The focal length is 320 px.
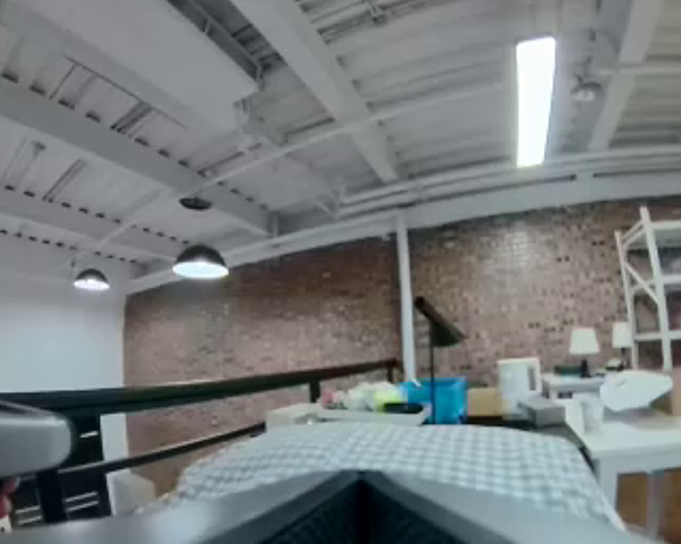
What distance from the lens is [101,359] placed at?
5.393 meters

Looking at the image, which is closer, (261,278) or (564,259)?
(564,259)

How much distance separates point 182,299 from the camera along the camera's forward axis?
5195 millimetres

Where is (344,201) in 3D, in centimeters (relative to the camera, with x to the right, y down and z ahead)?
(4.2, -73.4, 335.0)

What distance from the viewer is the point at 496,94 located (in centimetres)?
229.5

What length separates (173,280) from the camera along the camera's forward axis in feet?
17.851

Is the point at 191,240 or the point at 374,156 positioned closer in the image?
the point at 374,156

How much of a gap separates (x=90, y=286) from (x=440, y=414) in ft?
17.125

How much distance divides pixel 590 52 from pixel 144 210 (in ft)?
15.129

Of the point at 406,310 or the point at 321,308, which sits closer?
the point at 406,310

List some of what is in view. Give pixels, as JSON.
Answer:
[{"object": "checked pillow", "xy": [389, 451]}]

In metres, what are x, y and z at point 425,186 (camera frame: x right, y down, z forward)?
(0.822, -0.845, 3.071)

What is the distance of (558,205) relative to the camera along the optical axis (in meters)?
2.818

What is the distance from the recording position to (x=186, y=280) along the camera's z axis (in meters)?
5.249

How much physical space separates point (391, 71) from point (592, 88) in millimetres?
1327

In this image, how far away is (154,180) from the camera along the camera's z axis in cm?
285.9

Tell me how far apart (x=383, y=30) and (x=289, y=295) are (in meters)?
3.064

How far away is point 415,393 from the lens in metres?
1.217
